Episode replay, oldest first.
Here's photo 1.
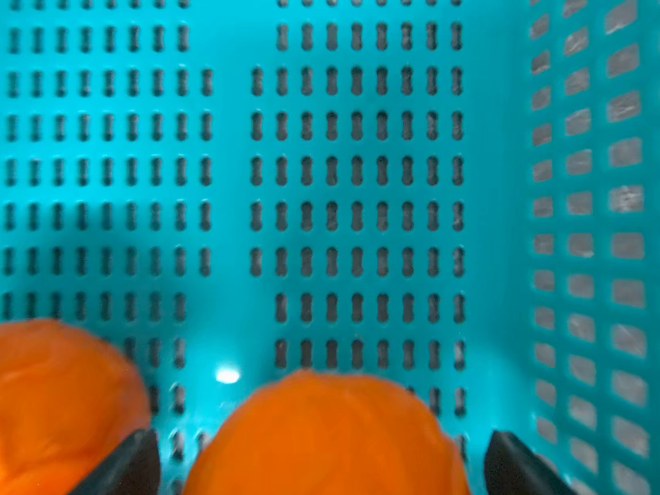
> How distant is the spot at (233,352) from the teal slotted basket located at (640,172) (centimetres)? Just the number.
13.4
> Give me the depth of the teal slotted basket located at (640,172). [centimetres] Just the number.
10.2
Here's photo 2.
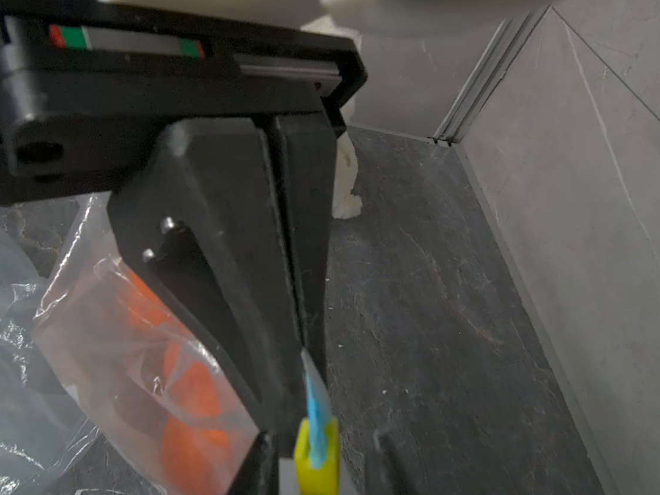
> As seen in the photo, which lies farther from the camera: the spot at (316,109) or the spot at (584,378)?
spot at (584,378)
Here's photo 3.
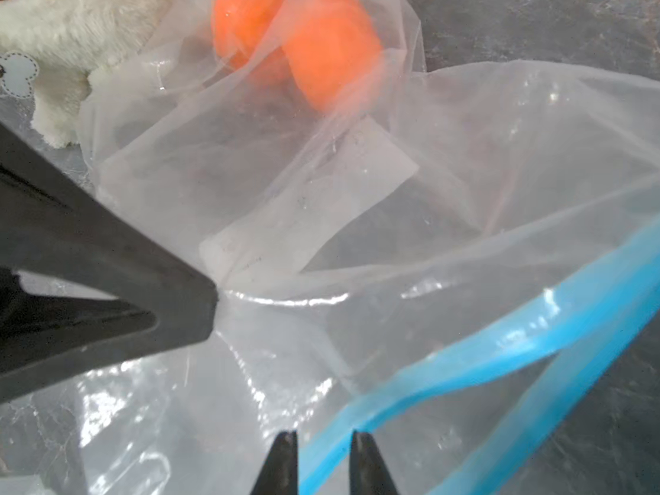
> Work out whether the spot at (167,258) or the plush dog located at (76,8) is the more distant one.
plush dog located at (76,8)
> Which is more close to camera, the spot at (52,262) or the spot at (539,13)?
spot at (52,262)
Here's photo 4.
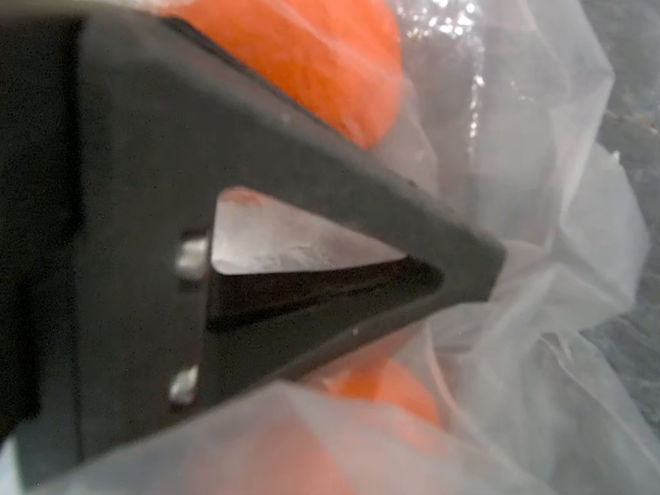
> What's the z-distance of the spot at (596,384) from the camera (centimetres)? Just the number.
11.0
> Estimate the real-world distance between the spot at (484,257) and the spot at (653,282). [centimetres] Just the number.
6.0
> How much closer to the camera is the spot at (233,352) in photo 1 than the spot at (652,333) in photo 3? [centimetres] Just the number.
3.8
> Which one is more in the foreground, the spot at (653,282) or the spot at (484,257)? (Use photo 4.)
spot at (484,257)
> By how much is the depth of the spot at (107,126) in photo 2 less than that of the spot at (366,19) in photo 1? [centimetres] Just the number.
6.4
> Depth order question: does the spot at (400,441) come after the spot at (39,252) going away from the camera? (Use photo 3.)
yes
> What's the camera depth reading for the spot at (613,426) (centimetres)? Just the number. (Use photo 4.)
10.7
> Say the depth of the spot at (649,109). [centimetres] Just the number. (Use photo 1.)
9.7
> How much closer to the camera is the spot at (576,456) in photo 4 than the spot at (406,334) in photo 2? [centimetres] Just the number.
32.8
